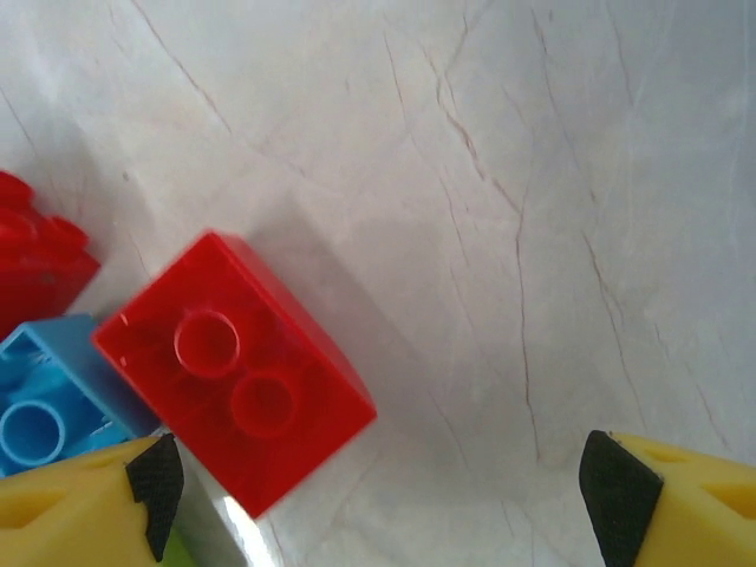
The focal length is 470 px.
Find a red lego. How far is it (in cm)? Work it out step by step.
Position in the image: (216, 345)
Opposite edges: (158, 278), (319, 462)
Apparent size = √((319 − 158)² + (462 − 278)²) = 244 px
True size ≈ 4.6 cm
Distance from the camera = focal length × true size ÷ apparent size = 470 × 4.6 ÷ 244 = 8.9 cm
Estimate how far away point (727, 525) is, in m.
0.058
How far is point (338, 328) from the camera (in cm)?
11.0
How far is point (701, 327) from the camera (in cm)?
10.9
